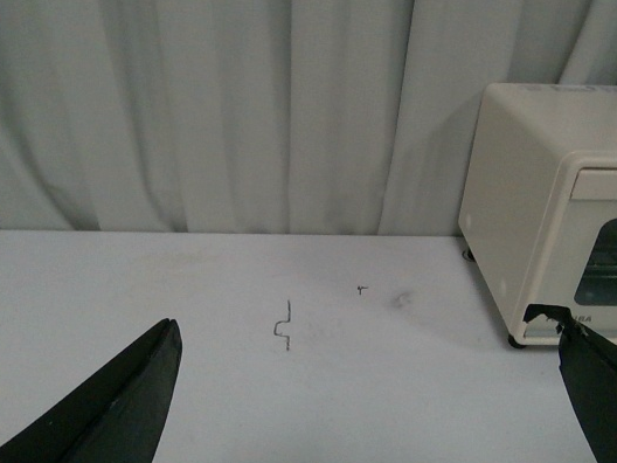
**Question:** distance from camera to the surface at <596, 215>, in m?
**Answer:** 0.337

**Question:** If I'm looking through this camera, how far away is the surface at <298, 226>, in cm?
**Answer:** 59.0

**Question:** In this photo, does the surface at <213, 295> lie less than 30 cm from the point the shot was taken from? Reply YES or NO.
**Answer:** NO

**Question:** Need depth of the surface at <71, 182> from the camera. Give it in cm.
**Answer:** 57.0

